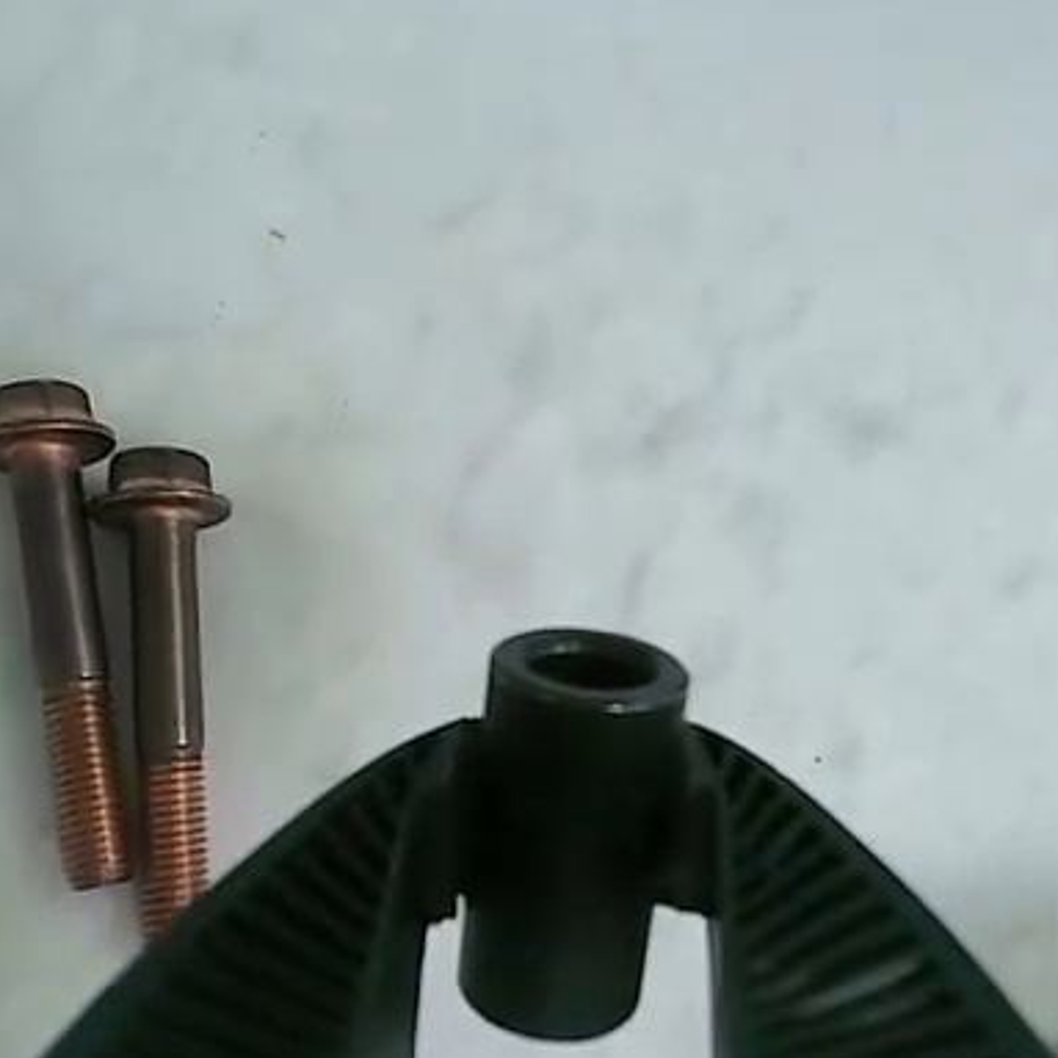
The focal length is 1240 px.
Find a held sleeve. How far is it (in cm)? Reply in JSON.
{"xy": [570, 852], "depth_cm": 12.2}
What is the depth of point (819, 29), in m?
0.293
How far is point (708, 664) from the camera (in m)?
0.229
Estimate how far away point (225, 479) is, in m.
0.217
